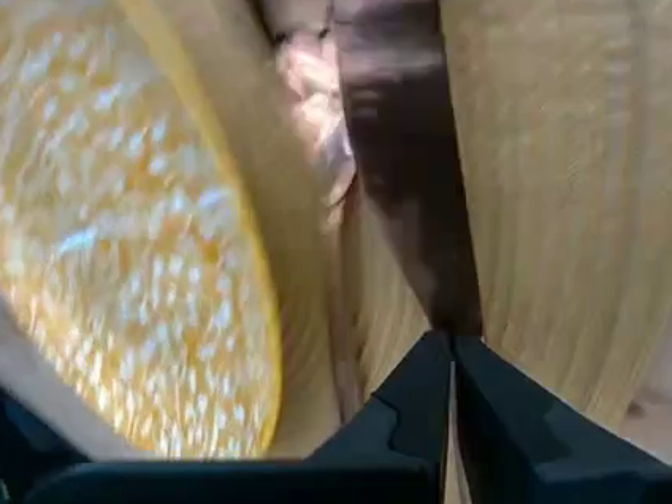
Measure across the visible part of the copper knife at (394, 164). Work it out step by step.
Actual size ≈ 2.1 cm
Edges: (359, 169), (456, 156)
Size in the image = sqrt((456 - 359)^2 + (169 - 156)^2) = 98 px
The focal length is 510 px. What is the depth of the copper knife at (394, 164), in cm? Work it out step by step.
Depth = focal length * actual size / size in the image = 510 * 2.1 / 98 = 10.9 cm
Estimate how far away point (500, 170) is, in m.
0.102
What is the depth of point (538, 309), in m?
0.110
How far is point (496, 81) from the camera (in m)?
0.095
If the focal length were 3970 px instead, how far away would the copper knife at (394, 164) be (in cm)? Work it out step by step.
Depth = focal length * actual size / size in the image = 3970 * 2.1 / 98 = 85.1 cm
